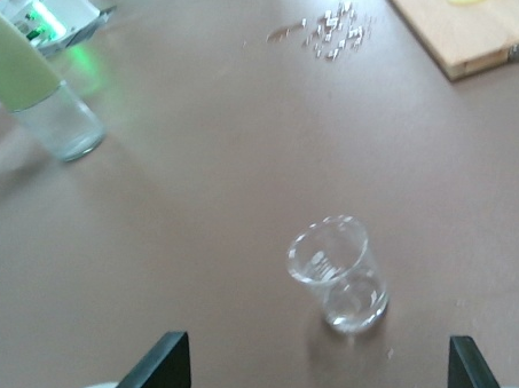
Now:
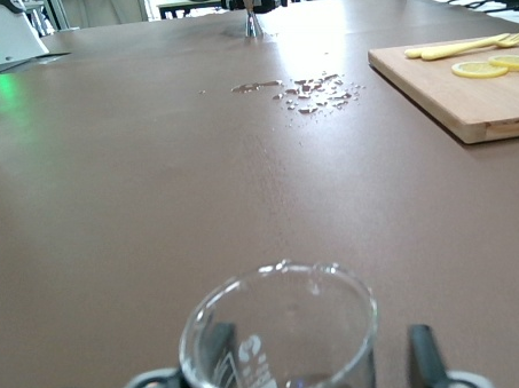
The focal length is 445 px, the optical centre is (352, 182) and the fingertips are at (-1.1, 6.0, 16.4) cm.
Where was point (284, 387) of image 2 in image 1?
[336, 272]
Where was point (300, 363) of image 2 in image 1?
[341, 260]
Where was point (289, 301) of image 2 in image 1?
[331, 235]
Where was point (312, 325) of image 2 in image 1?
[343, 243]
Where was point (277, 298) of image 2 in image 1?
[326, 234]
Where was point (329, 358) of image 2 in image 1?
[352, 256]
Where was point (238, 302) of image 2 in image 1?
[308, 240]
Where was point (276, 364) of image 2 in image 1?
[331, 262]
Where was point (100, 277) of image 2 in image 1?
[225, 224]
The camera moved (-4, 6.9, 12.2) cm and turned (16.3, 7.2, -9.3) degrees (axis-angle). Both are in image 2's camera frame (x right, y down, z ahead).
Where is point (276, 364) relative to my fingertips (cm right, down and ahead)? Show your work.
In image 1: (331, 262)
Lens distortion: small
Without the rotation = (331, 262) rotated by (-16.3, -7.2, 9.3) degrees = (244, 396)
Parallax in x = 244 - 276 = -32 px
Pixels from centre = 244 - 352 = -108 px
Depth = (focal length * move right - pixels from centre * move ahead) / parallax = (445 * (-4) - (-108) * 12.2) / (-32) = (-1780 - (-1317.6)) / (-32) = -462.4 / (-32) = 14.4 cm
Right of the camera = (x - centre x) * depth / focal length = (276 - 352) * 14.4 / 445 = -2.5 cm
Down from the camera = (y - centre y) * depth / focal length = (364 - 182) * 14.4 / 445 = 5.9 cm
Offset = (right, down, depth) - fingertips = (-2.5, 5.9, 14.4) - (-1.1, 6.0, 16.4) = (-1.4, -0.1, -2.0) cm
Between the fingers? yes
